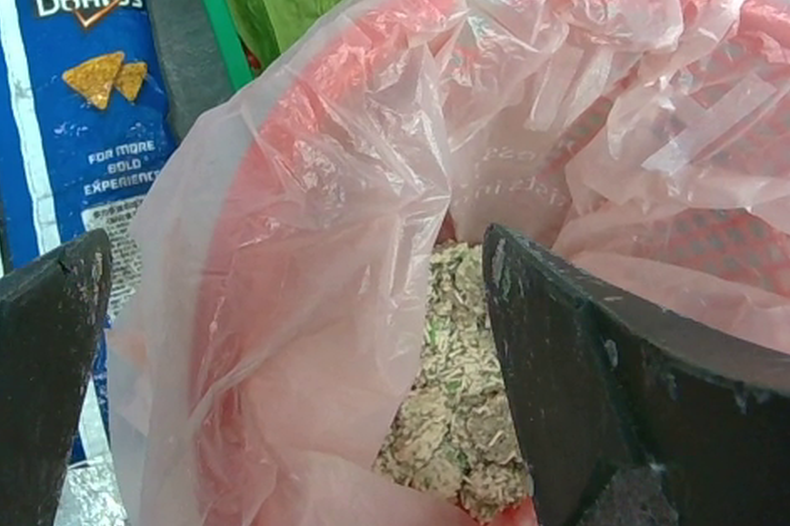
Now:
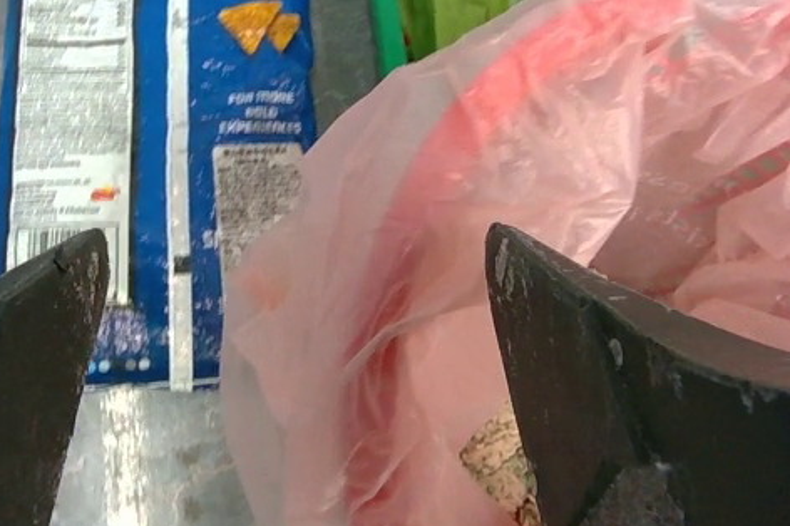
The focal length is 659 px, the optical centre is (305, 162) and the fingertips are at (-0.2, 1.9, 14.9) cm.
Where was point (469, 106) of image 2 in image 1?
[265, 143]
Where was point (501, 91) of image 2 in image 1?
[294, 121]
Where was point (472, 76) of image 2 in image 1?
[264, 112]
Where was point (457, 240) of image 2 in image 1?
[277, 278]
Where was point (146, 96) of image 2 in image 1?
[3, 174]
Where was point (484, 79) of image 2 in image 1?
[275, 114]
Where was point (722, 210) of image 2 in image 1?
[567, 168]
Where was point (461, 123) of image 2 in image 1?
[260, 162]
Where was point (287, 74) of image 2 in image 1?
[142, 123]
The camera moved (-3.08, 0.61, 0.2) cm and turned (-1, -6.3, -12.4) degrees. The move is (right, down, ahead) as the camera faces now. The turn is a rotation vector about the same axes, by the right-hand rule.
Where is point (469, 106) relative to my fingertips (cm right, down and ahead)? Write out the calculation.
Match in image 1: (265, 143)
Lens distortion: small
Without the rotation = (265, 143) rotated by (1, 6.3, 12.4) degrees = (343, 131)
Parallax in x = 343 − 469 = -126 px
Pixels from centre = 343 − 305 = 38 px
Depth = (focal length × move right − pixels from centre × move ahead) ÷ parallax = (659 × (-3.08) − 38 × 0.2) ÷ (-126) = (-2029.72 − 7.6) ÷ (-126) = -2037.32 ÷ (-126) = 16.2 cm
Right of the camera = (x − centre x) × depth ÷ focal length = (469 − 305) × 16.2 ÷ 659 = 4.0 cm
Down from the camera = (y − centre y) × depth ÷ focal length = (106 − 162) × 16.2 ÷ 659 = -1.4 cm
Offset = (right, down, depth) − fingertips = (4.0, -1.4, 16.2) − (-0.2, 1.9, 14.9) = (4.2, -3.3, 1.3) cm
If I closed now, would that point be between the fingertips? no
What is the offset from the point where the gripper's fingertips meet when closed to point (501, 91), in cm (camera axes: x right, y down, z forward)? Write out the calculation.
Match in image 1: (294, 121)
Lens distortion: small
Without the rotation = (294, 121) rotated by (1, 6.3, 12.4) degrees = (376, 116)
Parallax in x = 376 − 501 = -125 px
Pixels from centre = 376 − 305 = 71 px
Depth = (focal length × move right − pixels from centre × move ahead) ÷ parallax = (659 × (-3.08) − 71 × 0.2) ÷ (-125) = (-2029.72 − 14.2) ÷ (-125) = -2043.92 ÷ (-125) = 16.4 cm
Right of the camera = (x − centre x) × depth ÷ focal length = (501 − 305) × 16.4 ÷ 659 = 4.9 cm
Down from the camera = (y − centre y) × depth ÷ focal length = (91 − 162) × 16.4 ÷ 659 = -1.8 cm
Offset = (right, down, depth) − fingertips = (4.9, -1.8, 16.4) − (-0.2, 1.9, 14.9) = (5.1, -3.7, 1.5) cm
If I closed now, would that point be between the fingertips? no
